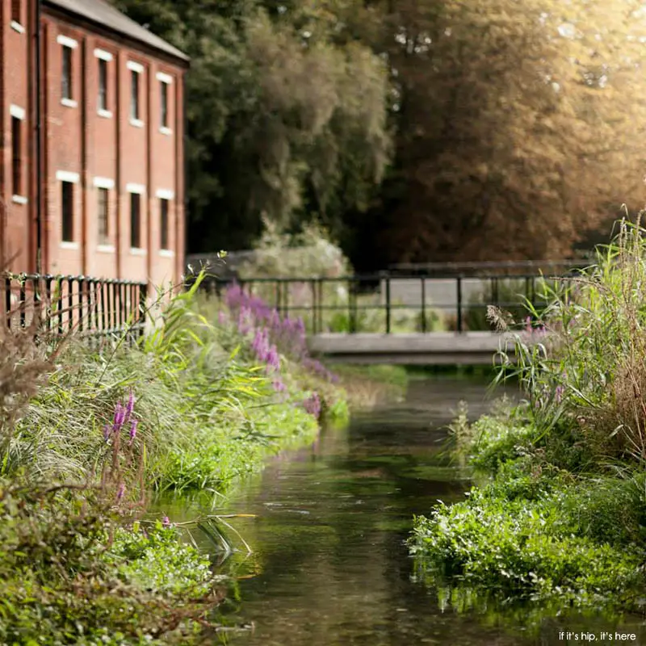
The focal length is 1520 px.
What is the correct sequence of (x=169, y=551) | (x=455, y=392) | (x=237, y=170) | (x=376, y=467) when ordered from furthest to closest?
(x=237, y=170)
(x=455, y=392)
(x=376, y=467)
(x=169, y=551)

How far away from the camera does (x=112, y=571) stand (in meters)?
8.40

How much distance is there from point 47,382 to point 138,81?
28033 mm

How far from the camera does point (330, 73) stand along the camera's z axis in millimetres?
48594

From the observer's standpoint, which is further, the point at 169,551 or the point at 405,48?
the point at 405,48

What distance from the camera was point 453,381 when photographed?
32.8m

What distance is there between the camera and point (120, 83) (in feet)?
120

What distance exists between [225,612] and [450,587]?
1572 millimetres

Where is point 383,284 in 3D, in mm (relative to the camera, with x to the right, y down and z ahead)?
(1653, -1040, 41312)

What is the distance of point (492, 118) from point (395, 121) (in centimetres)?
440

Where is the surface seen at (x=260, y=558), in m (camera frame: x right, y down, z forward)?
(-0.42, 1.59, 10.31)

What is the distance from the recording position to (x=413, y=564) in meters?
10.2

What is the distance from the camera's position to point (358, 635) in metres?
8.18

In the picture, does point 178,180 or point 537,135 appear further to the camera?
point 537,135

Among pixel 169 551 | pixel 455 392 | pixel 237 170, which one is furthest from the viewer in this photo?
pixel 237 170

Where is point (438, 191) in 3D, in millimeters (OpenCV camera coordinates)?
(4038, -4573, 53094)

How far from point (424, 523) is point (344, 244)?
43945 millimetres

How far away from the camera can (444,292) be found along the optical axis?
40531mm

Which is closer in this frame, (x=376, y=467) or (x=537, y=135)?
(x=376, y=467)

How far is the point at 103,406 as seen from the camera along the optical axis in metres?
12.2

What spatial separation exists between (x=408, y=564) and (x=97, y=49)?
26688 millimetres

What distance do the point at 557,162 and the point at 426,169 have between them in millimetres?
4673

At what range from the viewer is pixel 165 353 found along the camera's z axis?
1496 cm
